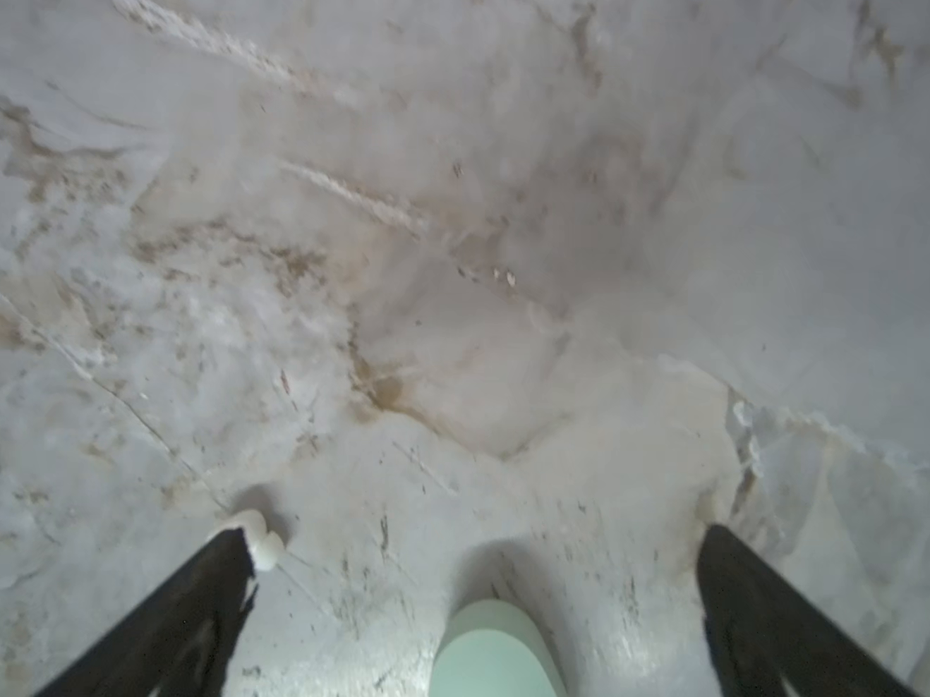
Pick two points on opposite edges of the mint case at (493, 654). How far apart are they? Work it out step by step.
Actual span: about 4.0 cm
Edge pixels: (435, 654), (552, 654)
Span in the image = 552 - 435 = 117 px
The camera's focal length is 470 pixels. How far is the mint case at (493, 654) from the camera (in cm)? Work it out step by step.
Distance = focal length * actual span / span in the image = 470 * 4.0 / 117 = 16.1 cm
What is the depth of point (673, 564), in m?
0.17
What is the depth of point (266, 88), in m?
0.21
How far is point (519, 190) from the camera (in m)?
0.19
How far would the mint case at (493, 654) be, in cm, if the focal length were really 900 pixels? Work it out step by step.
Distance = focal length * actual span / span in the image = 900 * 4.0 / 117 = 30.8 cm
